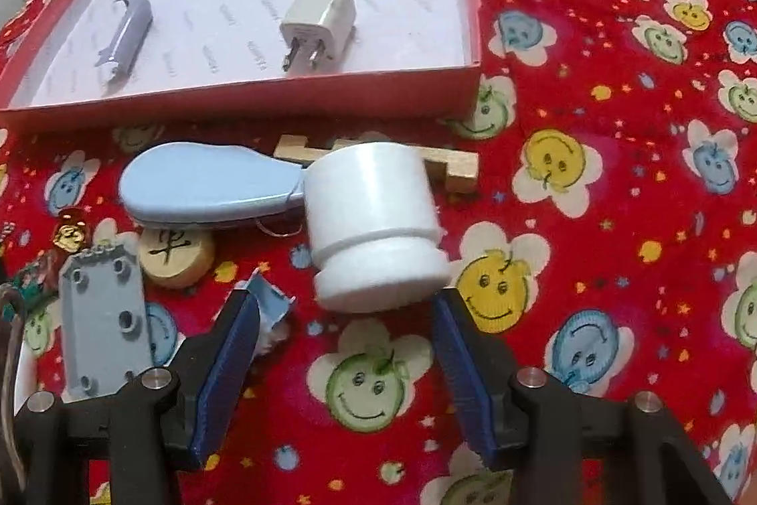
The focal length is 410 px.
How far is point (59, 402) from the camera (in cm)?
6.2
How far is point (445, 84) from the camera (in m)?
0.14
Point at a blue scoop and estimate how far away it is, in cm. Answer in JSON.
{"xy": [177, 185], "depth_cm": 14.5}
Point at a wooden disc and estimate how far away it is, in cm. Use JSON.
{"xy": [173, 258], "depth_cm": 14.4}
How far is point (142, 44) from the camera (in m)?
0.22
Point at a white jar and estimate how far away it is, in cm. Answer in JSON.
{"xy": [371, 209], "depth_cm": 11.2}
